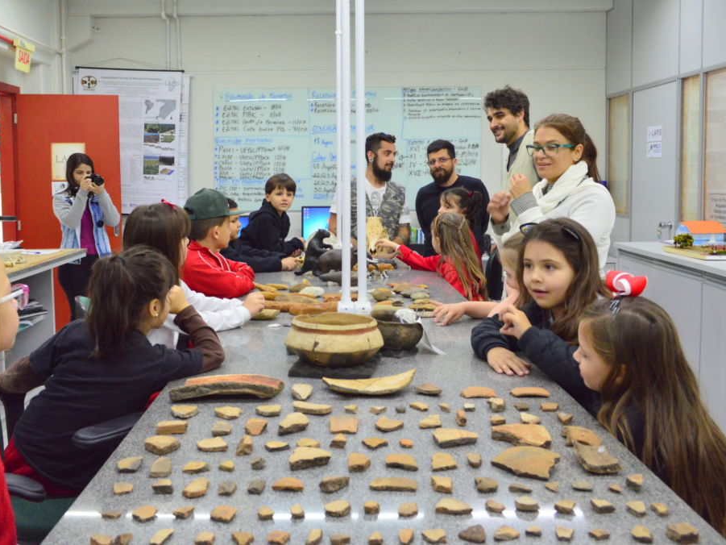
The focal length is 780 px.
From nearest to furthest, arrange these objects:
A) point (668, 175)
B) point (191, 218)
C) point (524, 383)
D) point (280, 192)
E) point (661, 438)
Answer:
point (661, 438)
point (524, 383)
point (191, 218)
point (280, 192)
point (668, 175)

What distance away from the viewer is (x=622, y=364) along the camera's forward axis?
59.9 inches

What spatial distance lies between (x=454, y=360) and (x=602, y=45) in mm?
5558

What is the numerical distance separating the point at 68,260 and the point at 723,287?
3174 millimetres

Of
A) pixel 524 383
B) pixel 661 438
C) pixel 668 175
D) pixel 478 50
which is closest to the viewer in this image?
pixel 661 438

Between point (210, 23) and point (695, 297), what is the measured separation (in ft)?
15.6

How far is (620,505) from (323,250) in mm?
2407

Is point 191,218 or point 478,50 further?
point 478,50

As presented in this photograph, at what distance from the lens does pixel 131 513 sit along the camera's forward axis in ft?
3.42

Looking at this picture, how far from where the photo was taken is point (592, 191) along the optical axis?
2.58 metres

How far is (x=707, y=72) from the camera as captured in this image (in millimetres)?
4864

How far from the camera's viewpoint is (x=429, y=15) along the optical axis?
21.7ft

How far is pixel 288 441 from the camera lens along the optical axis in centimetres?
131

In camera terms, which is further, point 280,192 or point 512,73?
point 512,73

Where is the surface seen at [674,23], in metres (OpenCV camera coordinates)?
(2.11, -1.68, 5.34)

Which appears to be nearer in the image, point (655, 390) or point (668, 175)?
point (655, 390)

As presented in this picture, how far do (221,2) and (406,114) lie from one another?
183cm

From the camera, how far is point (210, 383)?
5.07 feet

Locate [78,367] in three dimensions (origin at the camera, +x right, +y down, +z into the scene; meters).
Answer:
(-0.63, 0.21, 1.70)

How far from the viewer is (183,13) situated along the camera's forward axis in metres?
6.52

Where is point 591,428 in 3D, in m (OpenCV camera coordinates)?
(0.40, 0.27, 1.37)

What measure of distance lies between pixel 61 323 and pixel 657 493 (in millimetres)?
5255

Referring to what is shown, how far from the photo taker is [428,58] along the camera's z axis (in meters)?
6.65
